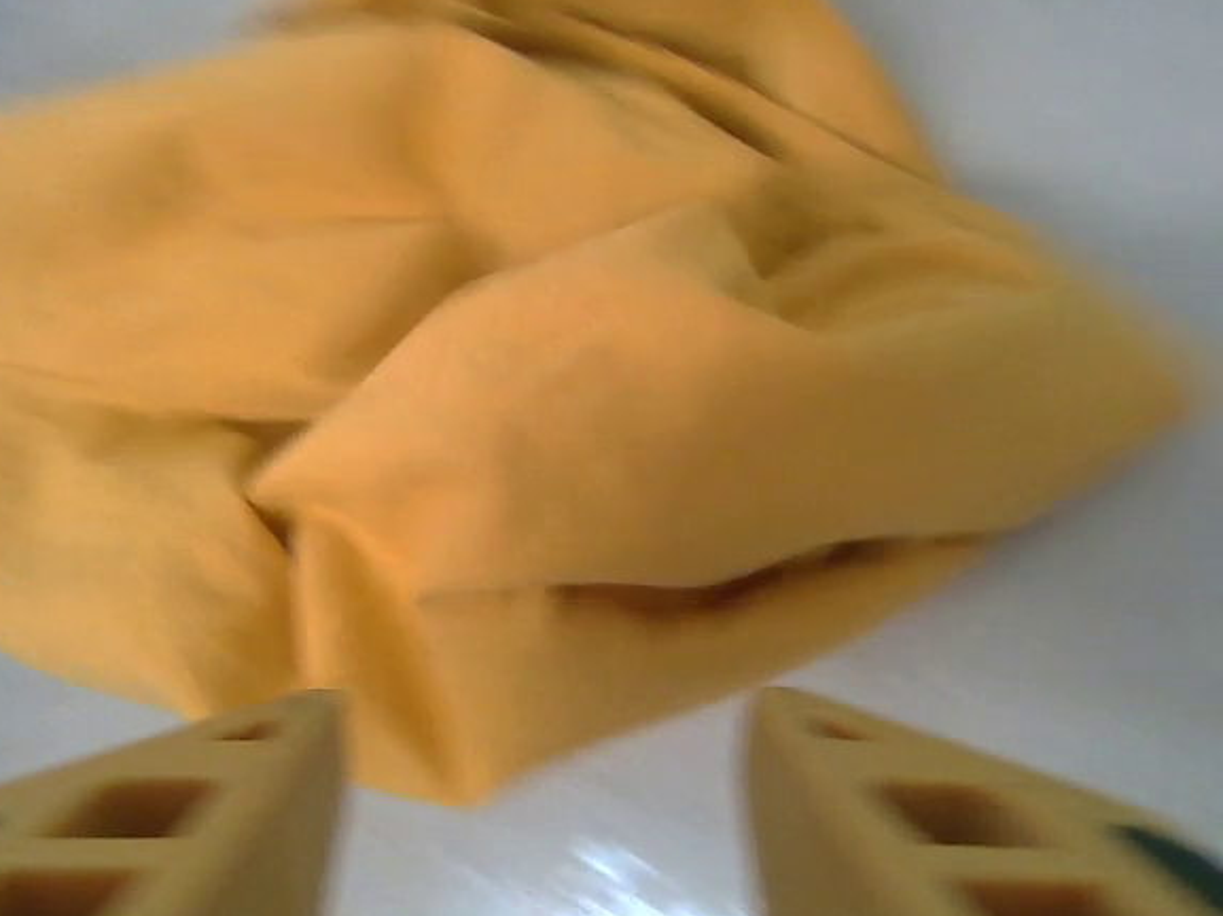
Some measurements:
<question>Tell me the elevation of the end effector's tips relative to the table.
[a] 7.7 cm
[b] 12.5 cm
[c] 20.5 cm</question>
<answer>b</answer>
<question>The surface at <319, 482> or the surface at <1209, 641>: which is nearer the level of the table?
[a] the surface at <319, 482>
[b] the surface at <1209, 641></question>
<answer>b</answer>
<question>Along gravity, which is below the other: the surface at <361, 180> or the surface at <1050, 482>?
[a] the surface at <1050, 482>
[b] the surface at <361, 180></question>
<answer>a</answer>
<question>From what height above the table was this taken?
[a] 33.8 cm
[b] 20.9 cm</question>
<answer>b</answer>
